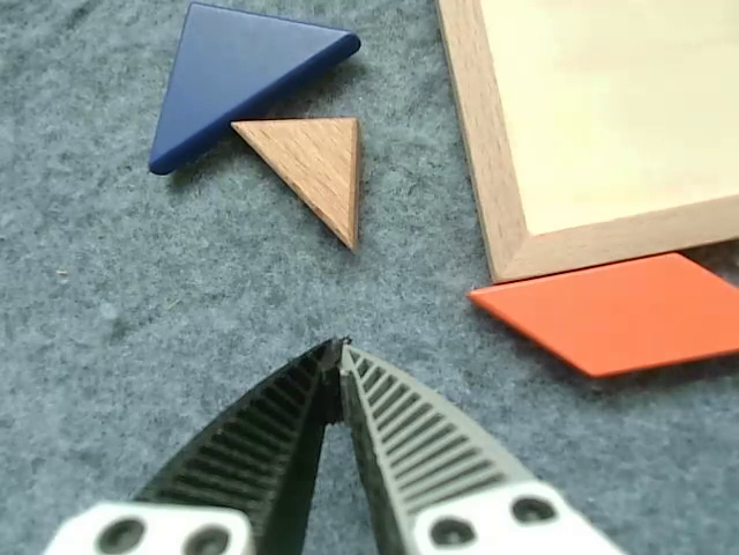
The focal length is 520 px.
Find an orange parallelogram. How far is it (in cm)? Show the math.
Pixel: (612, 318)
Edge pixels: (598, 267), (618, 374)
Size in pixels = √((618 − 598)² + (374 − 267)²) = 109 px
Real size ≈ 2.4 cm
Distance from the camera = focal length × real size / size in pixels = 520 × 2.4 / 109 = 11.4 cm
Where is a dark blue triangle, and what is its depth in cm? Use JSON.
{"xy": [237, 69], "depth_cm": 13.7}
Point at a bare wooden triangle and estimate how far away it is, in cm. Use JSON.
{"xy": [312, 168], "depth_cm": 13.2}
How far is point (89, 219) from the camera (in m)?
0.15
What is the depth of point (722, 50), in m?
0.12
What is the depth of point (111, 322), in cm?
14.7
